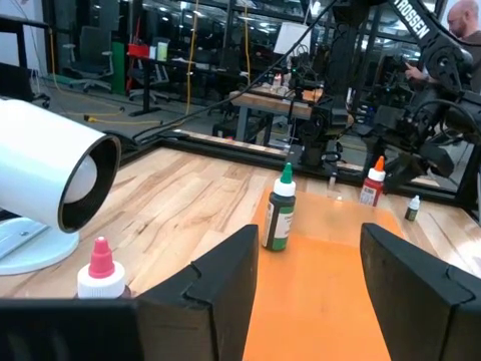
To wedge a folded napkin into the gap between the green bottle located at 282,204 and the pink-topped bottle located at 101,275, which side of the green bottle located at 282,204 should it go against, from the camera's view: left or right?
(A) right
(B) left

(B)

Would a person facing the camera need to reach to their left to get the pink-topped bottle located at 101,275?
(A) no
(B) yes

(A)

